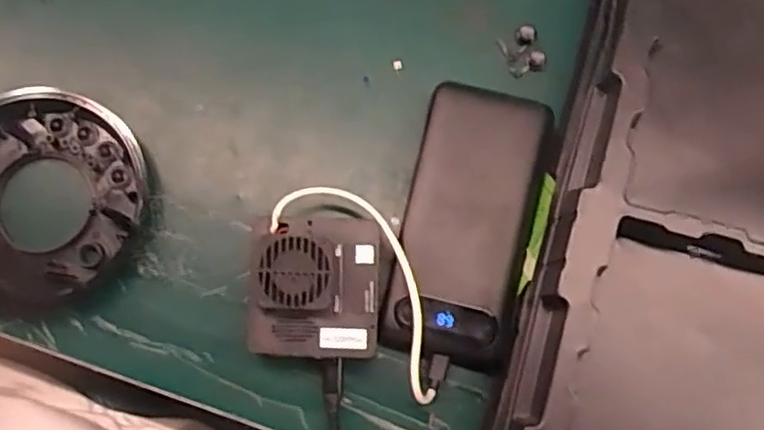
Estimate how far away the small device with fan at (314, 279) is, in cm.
38.9
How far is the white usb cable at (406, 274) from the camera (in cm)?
38.8
